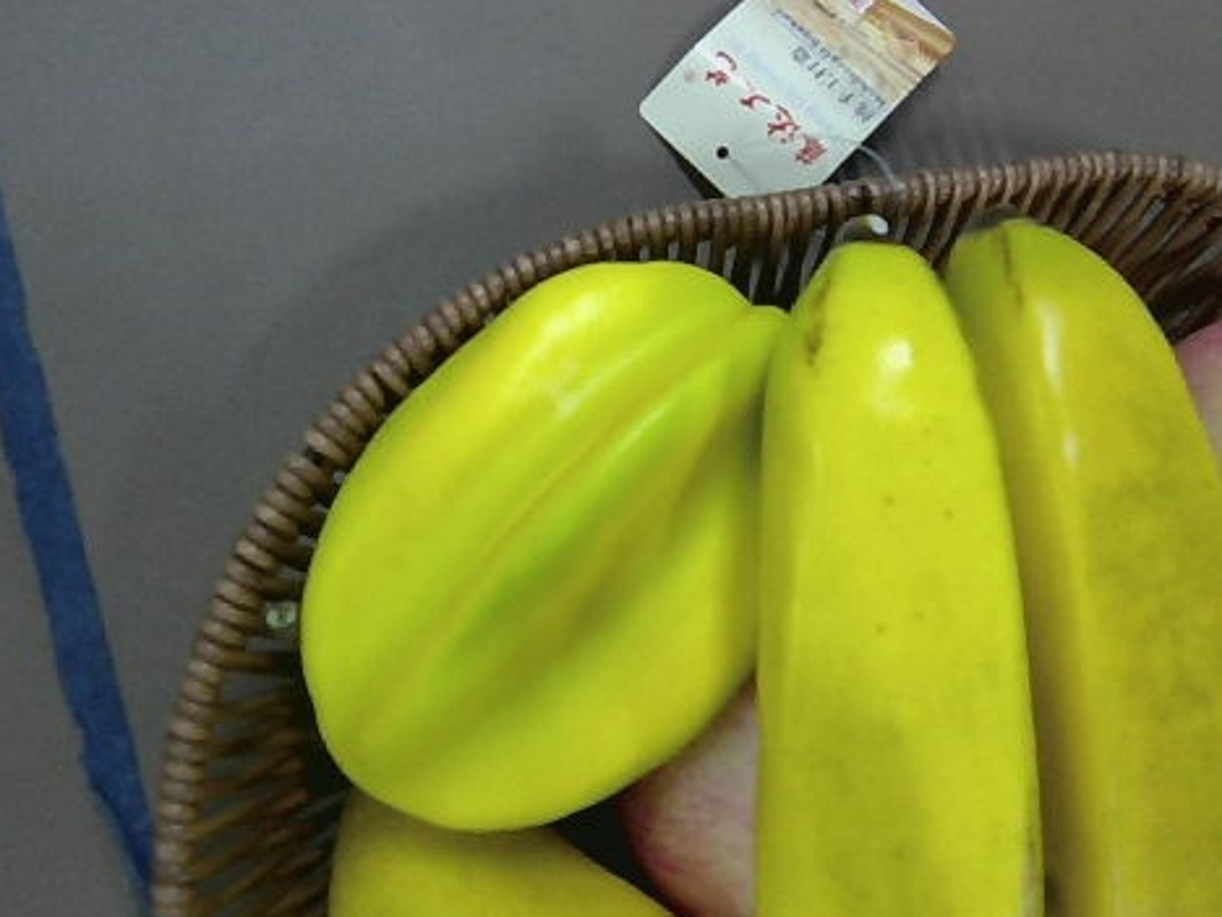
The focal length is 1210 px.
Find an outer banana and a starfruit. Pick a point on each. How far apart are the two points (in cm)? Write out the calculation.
Outer banana: pixel (899, 824), depth: about 15.8 cm
Starfruit: pixel (526, 623), depth: about 18.0 cm
Gap in the image plane: about 5.4 cm
Depth gap = 18.0 - 15.8 = 2.2 cm
Straight-line distance = sqrt(gap in the image plane^2 + depth gap^2) = sqrt(5.4^2 + 2.2^2) = 5.8 cm
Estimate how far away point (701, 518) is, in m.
0.190
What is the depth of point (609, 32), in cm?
27.5
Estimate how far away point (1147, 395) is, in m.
0.186
